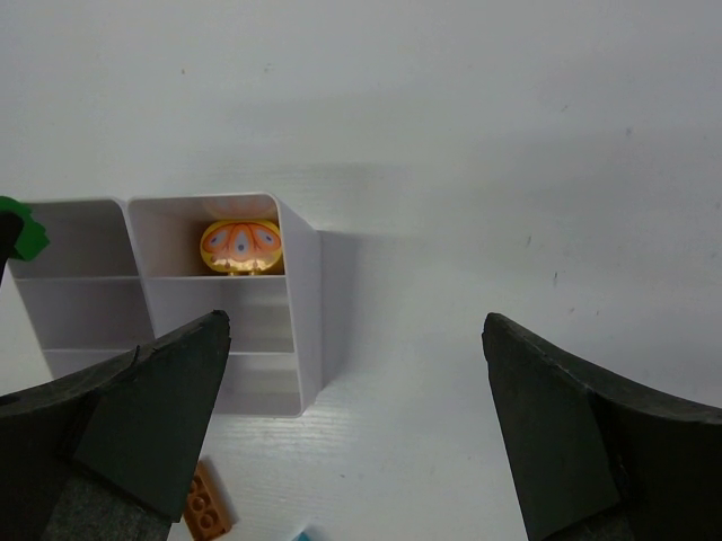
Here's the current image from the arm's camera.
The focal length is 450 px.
Seen from the camera, the green brick located at (25, 229) lies at a depth of 26.4 cm.
The estimated depth of the tray located at (299, 306) from the camera is 30.0 cm.
The camera is separated from the surface at (329, 484) by 37.4 cm.
As for the surface at (296, 331) and the surface at (346, 236), the farther away is the surface at (346, 236).
